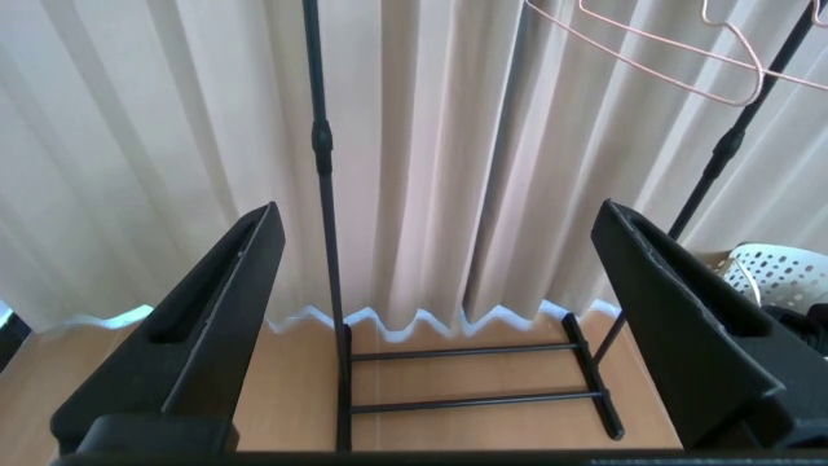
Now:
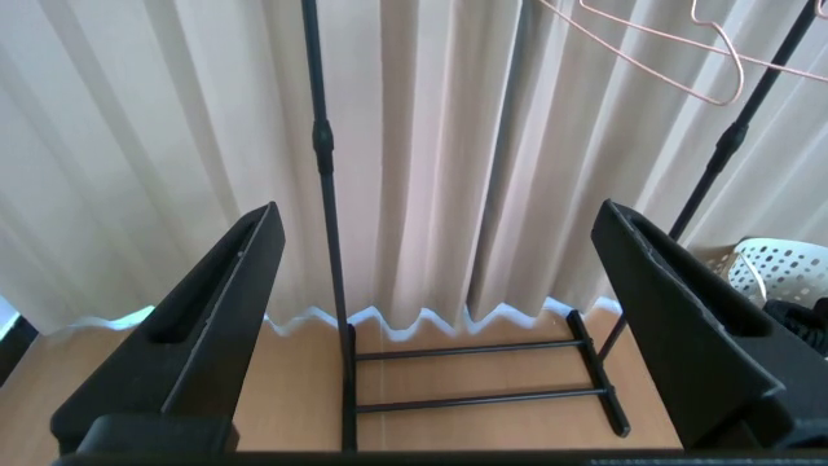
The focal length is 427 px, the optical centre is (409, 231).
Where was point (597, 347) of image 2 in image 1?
[592, 350]
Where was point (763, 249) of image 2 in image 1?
[758, 254]
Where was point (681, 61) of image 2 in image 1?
[680, 65]
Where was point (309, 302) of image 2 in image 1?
[306, 301]
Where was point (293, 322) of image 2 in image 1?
[288, 322]
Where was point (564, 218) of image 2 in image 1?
[561, 221]
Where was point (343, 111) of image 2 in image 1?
[342, 112]
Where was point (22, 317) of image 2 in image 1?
[15, 315]
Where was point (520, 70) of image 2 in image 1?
[520, 73]
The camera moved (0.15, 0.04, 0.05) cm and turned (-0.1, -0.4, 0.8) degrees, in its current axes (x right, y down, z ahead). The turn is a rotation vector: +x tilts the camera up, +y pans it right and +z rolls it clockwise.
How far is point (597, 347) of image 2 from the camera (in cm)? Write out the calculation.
Same point in image 1: (592, 350)
Lens distortion: small
Without the rotation = (592, 350) rotated by (0.1, 0.4, -0.8) degrees = (597, 347)
Disparity in x = 597 - 597 = 0 px, too small to triangulate
Estimated depth ≈ 139.4 cm
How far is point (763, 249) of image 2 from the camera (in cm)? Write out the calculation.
Same point in image 1: (758, 254)
Lens distortion: small
Without the rotation = (758, 254) rotated by (0.1, 0.4, -0.8) degrees = (763, 248)
Disparity in y = 248 - 249 = -1 px, too small to triangulate
Estimated depth ≈ 133.3 cm
